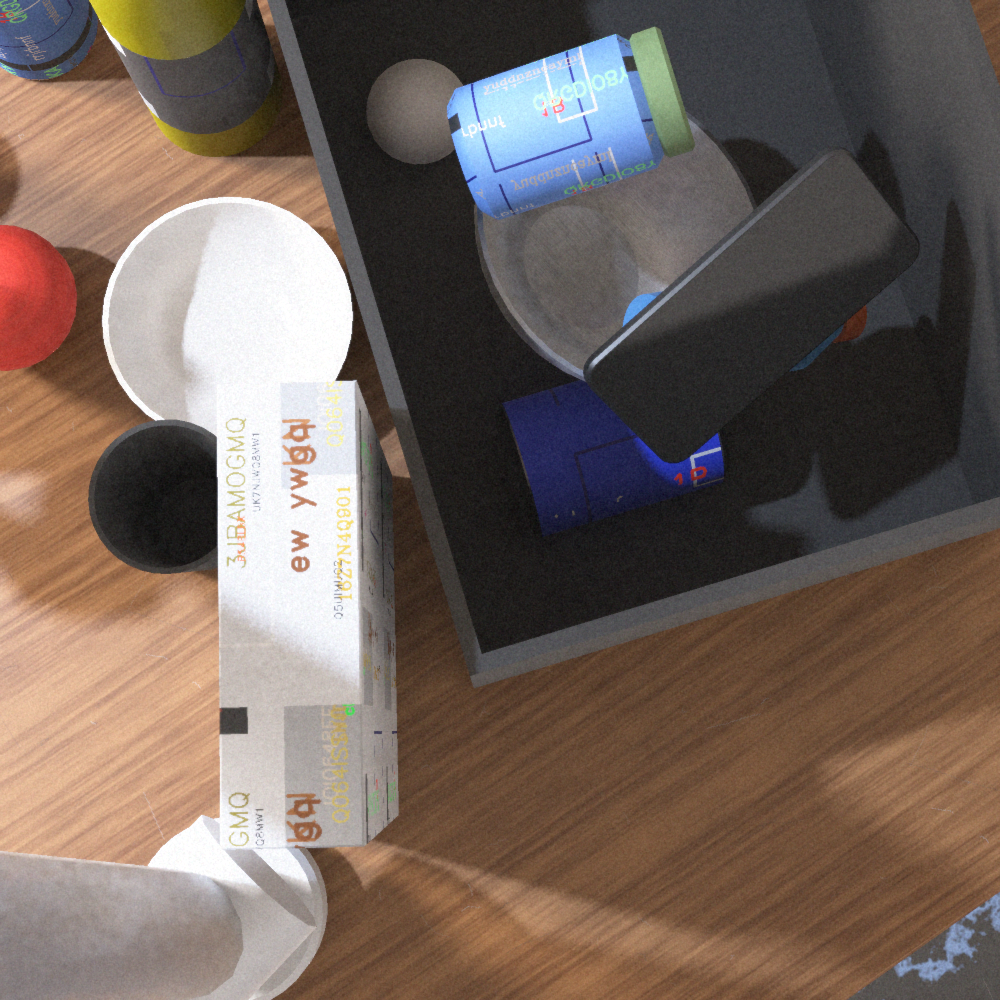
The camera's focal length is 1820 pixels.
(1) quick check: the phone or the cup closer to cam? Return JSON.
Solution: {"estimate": "phone"}
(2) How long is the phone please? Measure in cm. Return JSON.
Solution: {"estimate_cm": 15.8}
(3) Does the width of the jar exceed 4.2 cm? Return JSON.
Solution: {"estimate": true}
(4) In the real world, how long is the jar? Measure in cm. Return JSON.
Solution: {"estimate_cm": 10.3}
